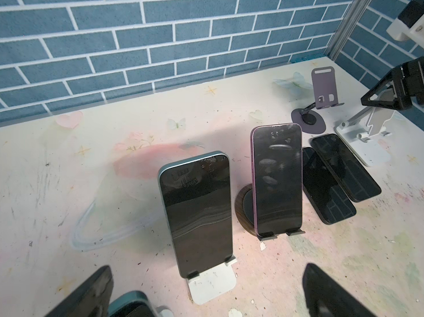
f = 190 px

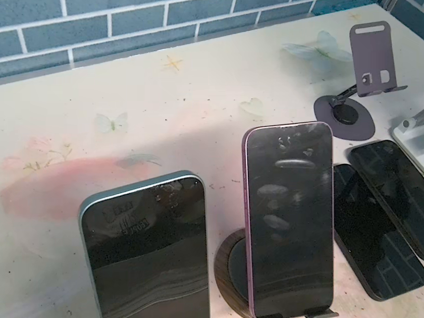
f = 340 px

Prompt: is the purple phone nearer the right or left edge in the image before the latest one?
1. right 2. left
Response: 1.

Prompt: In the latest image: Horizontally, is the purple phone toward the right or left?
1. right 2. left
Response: 1.

